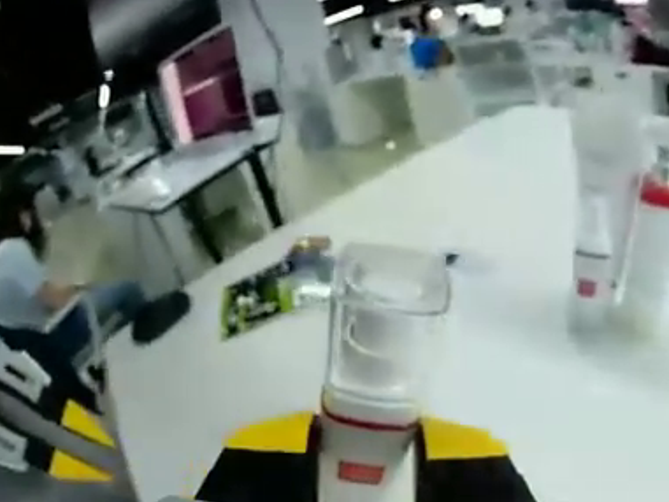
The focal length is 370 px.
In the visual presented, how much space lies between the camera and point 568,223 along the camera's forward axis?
0.386 m

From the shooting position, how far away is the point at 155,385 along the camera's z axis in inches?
14.10

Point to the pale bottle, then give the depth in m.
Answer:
(597, 220), 0.207 m

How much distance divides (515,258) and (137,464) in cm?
43.0

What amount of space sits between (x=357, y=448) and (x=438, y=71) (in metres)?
2.759

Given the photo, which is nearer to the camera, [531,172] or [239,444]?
[239,444]

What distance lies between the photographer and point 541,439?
19.3 cm

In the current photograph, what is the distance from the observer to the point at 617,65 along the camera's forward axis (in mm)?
1477

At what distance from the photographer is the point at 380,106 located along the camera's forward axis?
3.396 m

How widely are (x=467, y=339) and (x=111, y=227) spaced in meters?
1.722

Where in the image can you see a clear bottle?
(376, 387)

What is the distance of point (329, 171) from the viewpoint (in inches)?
127.65

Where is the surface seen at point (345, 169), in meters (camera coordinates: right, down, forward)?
(0.086, -0.701, 3.156)

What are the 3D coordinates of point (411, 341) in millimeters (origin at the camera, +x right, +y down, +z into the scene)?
(18, 21, 85)

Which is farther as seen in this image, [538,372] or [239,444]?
[538,372]

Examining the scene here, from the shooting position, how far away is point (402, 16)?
14.005ft

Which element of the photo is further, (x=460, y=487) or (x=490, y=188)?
(x=490, y=188)

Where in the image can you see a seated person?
[23, 265]

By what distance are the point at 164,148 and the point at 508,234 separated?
1.389m

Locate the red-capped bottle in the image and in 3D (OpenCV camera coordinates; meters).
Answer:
(652, 246), at (0.215, -0.002, 0.186)

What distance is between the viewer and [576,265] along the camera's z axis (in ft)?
0.740
